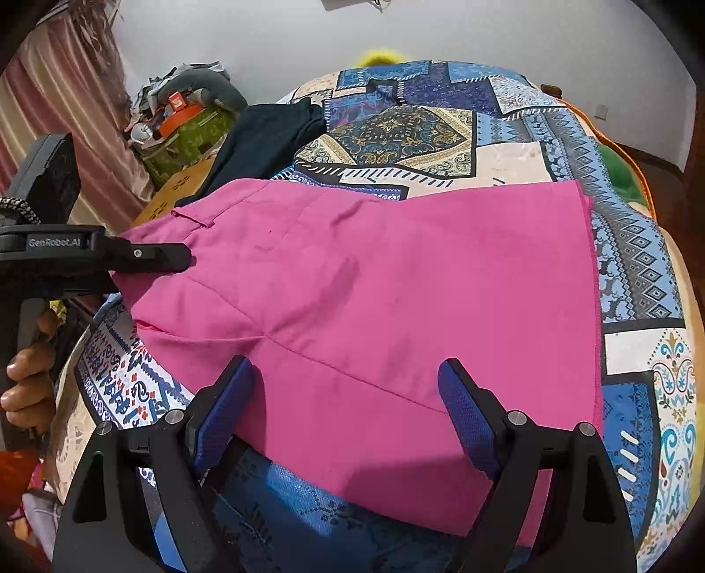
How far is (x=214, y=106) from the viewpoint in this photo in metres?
1.250

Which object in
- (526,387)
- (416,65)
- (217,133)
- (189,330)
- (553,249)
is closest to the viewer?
(526,387)

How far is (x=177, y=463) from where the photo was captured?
1.97 inches

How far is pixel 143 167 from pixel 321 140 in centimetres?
180.4

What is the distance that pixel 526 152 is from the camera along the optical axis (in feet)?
0.806

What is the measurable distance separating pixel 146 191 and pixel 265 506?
1.981 metres

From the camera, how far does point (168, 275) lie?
0.476ft

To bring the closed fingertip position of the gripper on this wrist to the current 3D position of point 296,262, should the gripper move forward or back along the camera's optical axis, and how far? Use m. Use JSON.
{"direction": "forward", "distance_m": 0.032}

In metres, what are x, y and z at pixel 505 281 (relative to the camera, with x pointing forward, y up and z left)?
(0.144, 0.007, -0.098)

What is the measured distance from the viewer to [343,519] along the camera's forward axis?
0.073 m

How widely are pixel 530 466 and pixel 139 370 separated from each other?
165mm

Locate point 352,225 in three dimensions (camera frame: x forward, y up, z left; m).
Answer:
(0.190, 0.048, -0.006)

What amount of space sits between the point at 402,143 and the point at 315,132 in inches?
7.52

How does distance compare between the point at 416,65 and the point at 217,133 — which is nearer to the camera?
the point at 416,65

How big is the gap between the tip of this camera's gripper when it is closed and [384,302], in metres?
0.039

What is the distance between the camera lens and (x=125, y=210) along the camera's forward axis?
4.076 ft

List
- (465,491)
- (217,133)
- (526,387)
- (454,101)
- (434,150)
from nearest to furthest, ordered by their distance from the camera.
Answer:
(465,491) → (526,387) → (434,150) → (454,101) → (217,133)

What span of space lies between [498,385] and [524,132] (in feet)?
1.207

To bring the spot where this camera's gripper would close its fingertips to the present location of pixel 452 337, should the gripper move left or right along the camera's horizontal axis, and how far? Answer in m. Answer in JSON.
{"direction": "right", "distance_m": 0.052}

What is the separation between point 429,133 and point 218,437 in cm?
39.1

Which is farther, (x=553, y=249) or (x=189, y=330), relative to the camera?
(x=553, y=249)

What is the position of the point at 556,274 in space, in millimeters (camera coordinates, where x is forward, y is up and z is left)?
(135, 11, -136)

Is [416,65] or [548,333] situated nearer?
[548,333]

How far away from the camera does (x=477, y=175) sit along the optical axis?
0.852 feet

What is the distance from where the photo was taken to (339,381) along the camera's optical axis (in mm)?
111

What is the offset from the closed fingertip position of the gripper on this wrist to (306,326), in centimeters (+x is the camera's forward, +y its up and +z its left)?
(0.1, 2.0, 2.0)

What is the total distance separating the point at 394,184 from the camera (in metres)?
0.281
